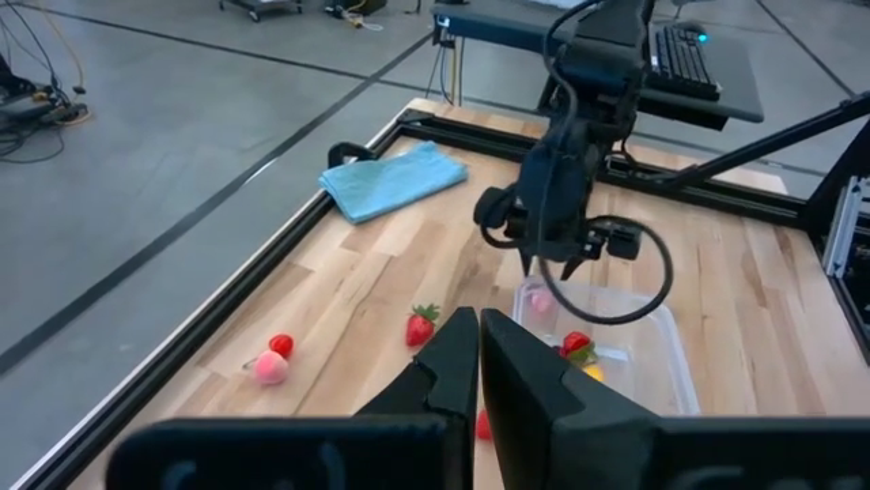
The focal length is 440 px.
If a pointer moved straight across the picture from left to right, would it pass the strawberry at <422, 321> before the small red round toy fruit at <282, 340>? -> no
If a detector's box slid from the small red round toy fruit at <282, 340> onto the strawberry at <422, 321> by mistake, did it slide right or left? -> right
